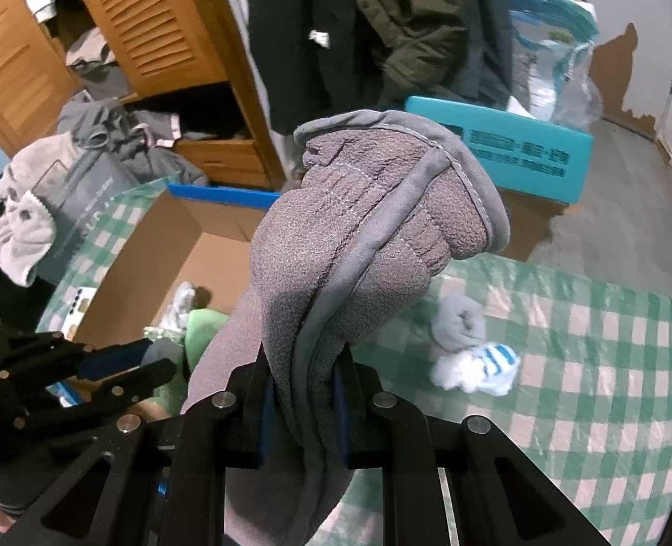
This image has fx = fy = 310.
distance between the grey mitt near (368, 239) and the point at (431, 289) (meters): 0.28
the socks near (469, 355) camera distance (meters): 0.28
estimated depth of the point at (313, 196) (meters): 0.10
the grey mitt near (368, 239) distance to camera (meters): 0.09
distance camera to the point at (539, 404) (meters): 0.27
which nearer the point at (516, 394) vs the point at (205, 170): point at (516, 394)
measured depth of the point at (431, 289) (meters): 0.35
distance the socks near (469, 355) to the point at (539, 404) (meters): 0.12
